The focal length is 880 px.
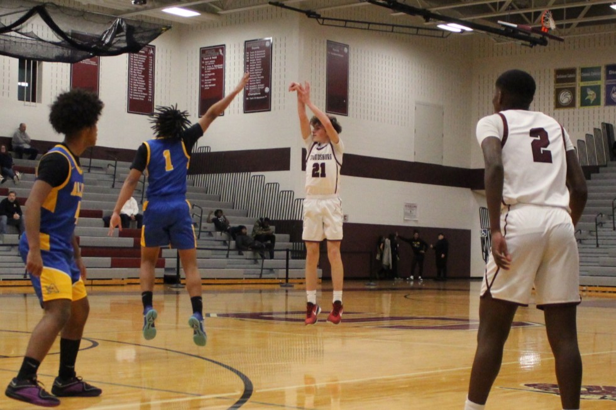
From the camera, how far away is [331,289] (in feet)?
64.2

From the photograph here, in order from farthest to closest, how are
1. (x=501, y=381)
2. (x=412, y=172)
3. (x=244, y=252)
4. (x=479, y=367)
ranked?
(x=412, y=172)
(x=244, y=252)
(x=501, y=381)
(x=479, y=367)

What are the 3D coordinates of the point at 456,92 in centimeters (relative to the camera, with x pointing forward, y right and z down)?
(3195, 537, -408)

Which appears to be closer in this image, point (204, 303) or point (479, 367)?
point (479, 367)

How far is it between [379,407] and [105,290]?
13.4 meters

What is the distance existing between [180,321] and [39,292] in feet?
17.2

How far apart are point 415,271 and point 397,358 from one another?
23809 mm

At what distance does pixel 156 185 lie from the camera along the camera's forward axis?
6.99 m

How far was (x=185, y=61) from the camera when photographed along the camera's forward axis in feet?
94.1

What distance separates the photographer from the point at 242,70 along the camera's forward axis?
2722 centimetres

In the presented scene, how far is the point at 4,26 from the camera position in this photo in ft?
43.1

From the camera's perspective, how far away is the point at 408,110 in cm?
2983

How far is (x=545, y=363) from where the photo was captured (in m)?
6.69

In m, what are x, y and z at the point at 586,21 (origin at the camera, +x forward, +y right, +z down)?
(27.73, 8.76, -5.80)

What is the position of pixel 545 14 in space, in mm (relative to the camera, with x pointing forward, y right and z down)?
(23391, 6316, -5073)

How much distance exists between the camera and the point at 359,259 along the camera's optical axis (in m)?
28.3

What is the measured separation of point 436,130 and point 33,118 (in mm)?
13672

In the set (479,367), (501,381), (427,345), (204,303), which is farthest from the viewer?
(204,303)

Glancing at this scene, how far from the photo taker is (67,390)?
496cm

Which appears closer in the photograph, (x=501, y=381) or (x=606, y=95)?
(x=501, y=381)

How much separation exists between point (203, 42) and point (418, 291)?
12456 millimetres

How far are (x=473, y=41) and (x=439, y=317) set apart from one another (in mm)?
22956

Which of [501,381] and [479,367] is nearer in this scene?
[479,367]
